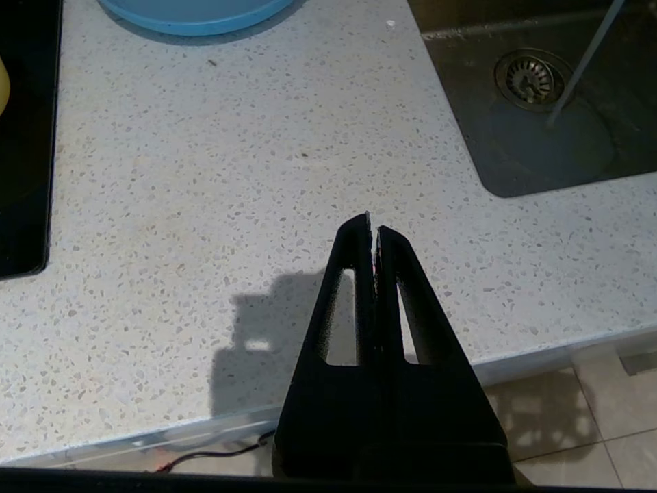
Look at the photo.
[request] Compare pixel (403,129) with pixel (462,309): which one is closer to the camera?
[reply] Pixel (462,309) is closer to the camera.
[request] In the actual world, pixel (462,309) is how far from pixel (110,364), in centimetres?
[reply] It comes to 20.9 centimetres.
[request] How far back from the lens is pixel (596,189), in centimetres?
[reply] I'd estimate 31.0 centimetres.
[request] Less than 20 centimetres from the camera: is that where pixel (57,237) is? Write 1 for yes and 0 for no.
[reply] 0
